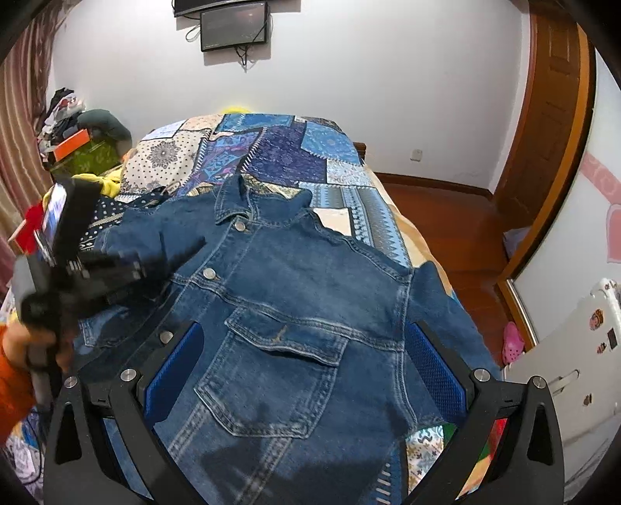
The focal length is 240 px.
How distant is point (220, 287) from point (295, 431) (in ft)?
0.636

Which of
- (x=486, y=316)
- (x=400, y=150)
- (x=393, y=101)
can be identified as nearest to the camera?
(x=486, y=316)

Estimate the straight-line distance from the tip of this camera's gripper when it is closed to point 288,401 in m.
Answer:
0.108

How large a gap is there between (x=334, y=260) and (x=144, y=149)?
66.5 cm

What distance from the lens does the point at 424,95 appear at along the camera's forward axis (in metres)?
1.167

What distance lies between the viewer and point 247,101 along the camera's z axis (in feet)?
4.053

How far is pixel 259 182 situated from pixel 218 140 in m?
0.268

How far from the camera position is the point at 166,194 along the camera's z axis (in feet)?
1.812

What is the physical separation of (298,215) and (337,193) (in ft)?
0.587

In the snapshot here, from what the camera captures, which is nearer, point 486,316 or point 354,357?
point 354,357

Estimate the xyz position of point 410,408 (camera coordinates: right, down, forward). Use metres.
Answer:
(0.100, 0.141, 0.175)

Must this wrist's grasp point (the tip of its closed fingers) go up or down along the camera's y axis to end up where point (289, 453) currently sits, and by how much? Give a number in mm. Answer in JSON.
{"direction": "down", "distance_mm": 108}

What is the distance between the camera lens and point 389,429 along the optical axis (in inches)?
6.26

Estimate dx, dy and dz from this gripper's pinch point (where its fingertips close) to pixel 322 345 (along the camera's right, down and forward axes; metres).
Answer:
(0.019, 0.054, 0.105)

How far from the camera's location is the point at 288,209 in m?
0.399

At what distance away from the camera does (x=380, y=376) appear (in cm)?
20.6

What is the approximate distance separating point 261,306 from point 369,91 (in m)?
1.497

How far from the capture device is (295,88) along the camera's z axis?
1191 millimetres

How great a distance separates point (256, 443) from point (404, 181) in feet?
6.074

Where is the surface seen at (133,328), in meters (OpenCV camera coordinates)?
(-0.208, 0.087, 0.233)

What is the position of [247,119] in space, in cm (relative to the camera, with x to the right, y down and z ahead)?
(-19.6, -48.9, 73.6)

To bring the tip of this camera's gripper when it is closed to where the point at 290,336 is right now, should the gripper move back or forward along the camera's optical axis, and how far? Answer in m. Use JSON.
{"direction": "forward", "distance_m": 0.112}

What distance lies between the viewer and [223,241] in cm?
34.2

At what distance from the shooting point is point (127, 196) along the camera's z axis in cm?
53.5

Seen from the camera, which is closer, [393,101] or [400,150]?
[393,101]

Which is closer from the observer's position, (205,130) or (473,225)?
(205,130)

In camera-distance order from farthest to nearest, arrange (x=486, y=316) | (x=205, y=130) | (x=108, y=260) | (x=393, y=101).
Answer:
(x=393, y=101) → (x=486, y=316) → (x=205, y=130) → (x=108, y=260)
